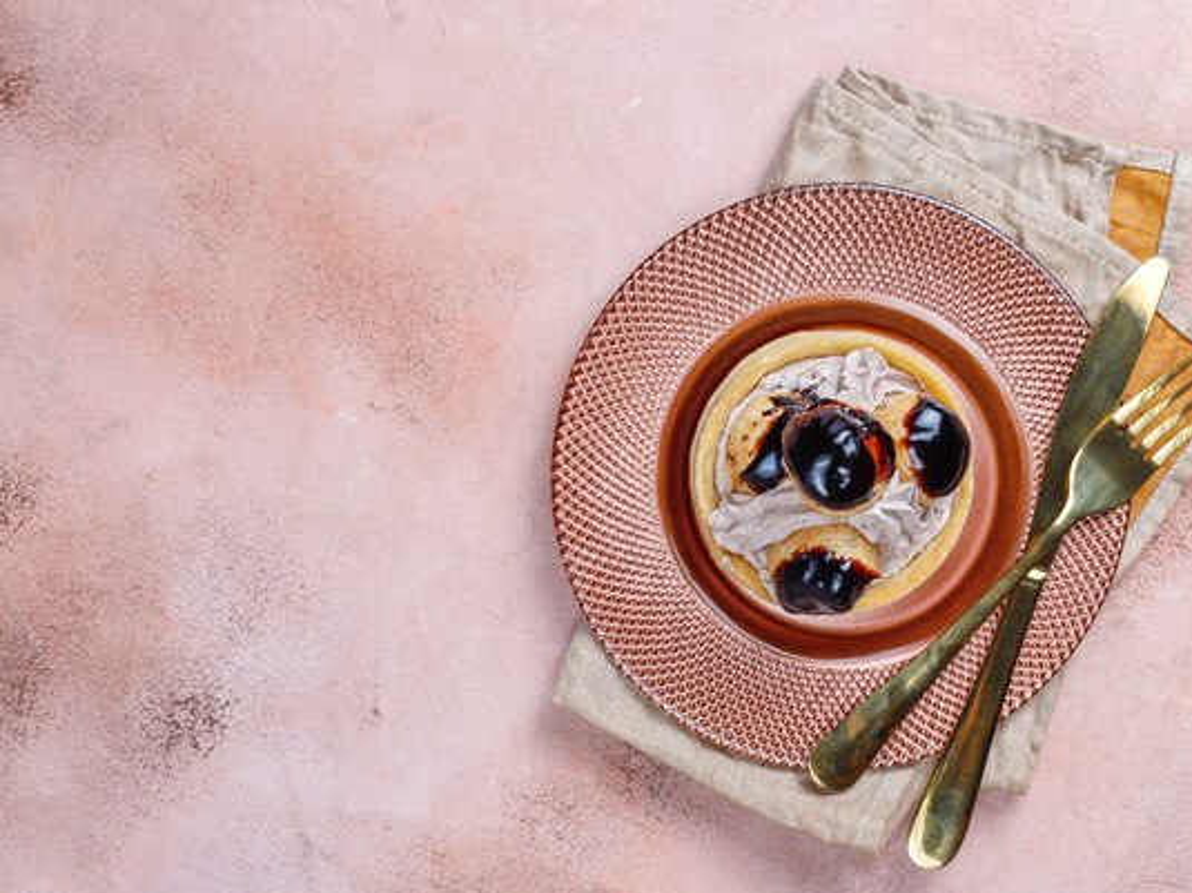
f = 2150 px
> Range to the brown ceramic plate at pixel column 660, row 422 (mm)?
Approximately 772 mm.
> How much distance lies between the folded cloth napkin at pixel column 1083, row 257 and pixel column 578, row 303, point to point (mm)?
Approximately 191 mm.
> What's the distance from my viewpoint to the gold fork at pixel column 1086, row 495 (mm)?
Approximately 748 mm.
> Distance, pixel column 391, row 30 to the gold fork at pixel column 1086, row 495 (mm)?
Approximately 318 mm.
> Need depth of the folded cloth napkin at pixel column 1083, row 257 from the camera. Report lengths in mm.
Approximately 788 mm.
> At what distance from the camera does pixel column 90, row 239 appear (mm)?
Approximately 834 mm.
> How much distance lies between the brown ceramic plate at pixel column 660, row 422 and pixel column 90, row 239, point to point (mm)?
Approximately 242 mm.
